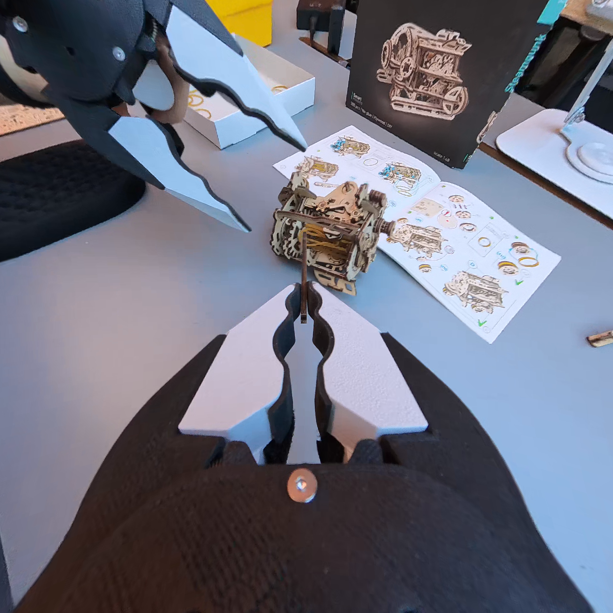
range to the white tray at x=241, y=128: 33 cm.
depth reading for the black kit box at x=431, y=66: 28 cm.
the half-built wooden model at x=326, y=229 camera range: 20 cm.
